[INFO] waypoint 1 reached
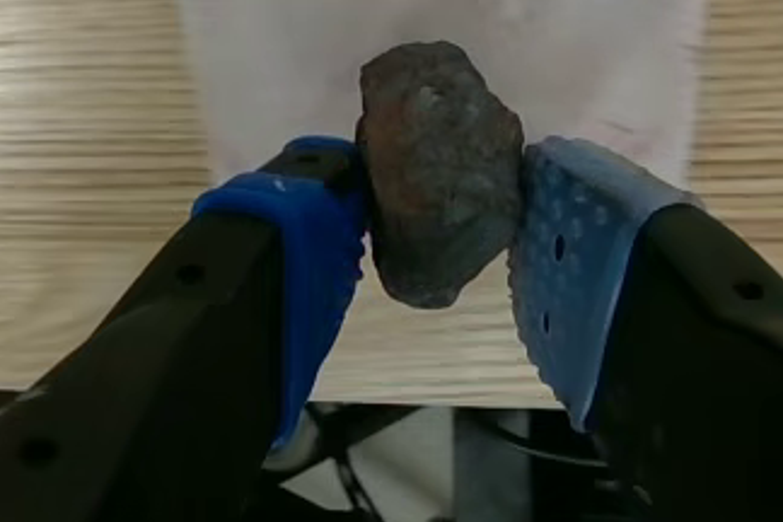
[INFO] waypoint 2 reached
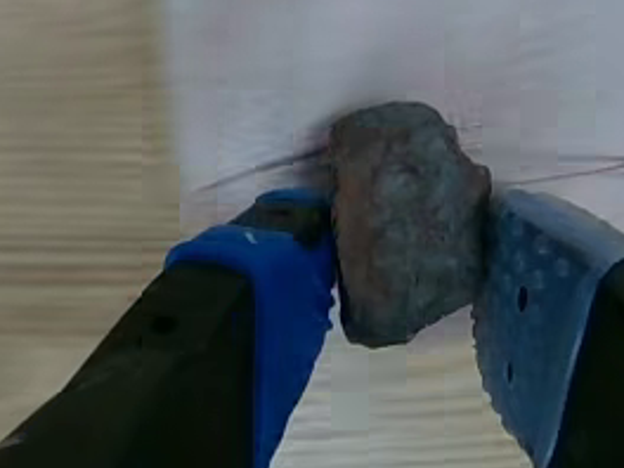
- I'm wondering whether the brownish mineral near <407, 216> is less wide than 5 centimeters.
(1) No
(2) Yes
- 2
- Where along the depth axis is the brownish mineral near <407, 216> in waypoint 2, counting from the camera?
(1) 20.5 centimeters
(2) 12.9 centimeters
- 2
